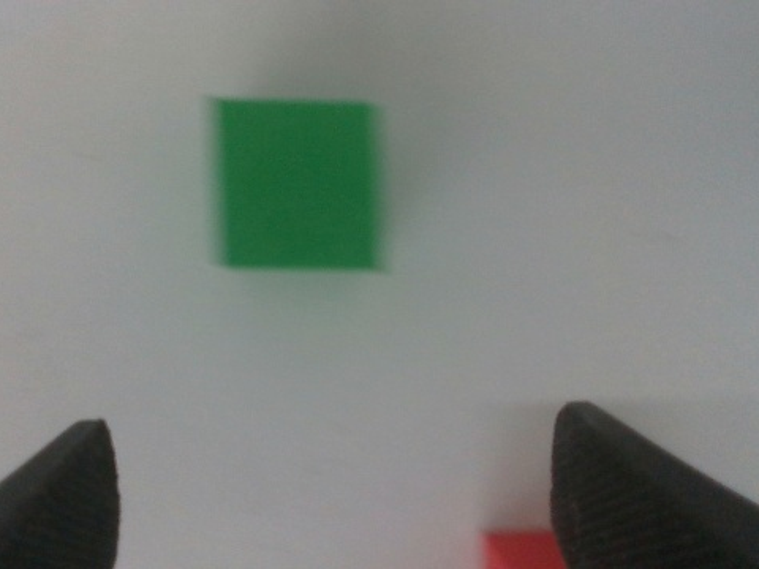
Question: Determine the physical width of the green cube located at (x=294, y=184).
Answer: about 49 millimetres

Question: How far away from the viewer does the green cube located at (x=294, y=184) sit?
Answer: about 213 millimetres

